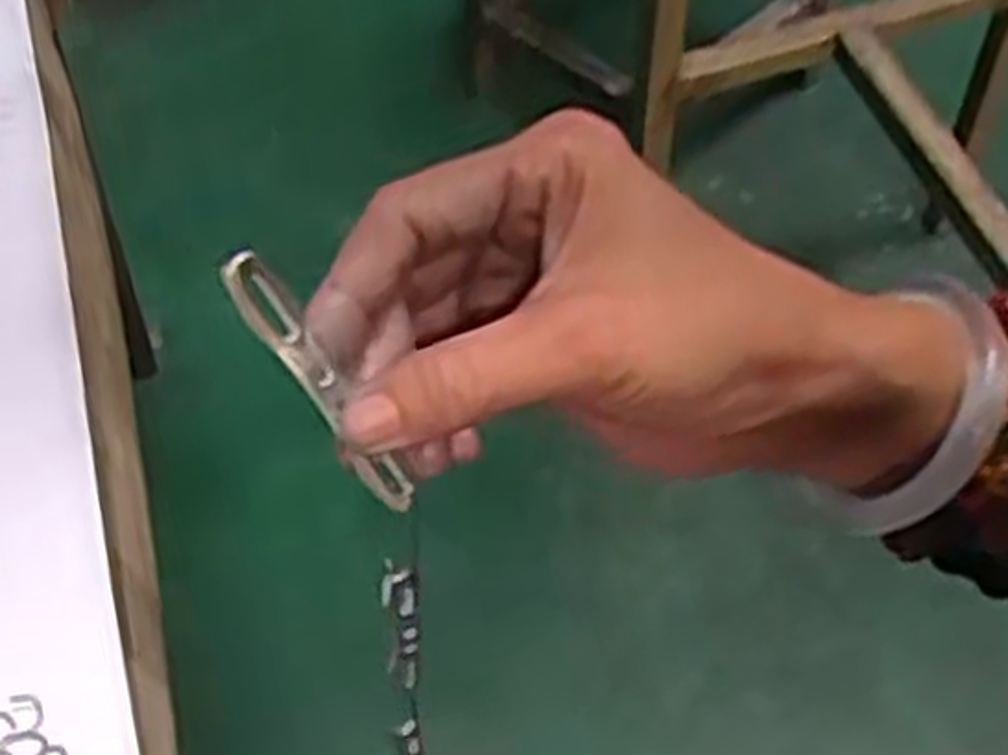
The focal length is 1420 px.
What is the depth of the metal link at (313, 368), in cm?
30.5
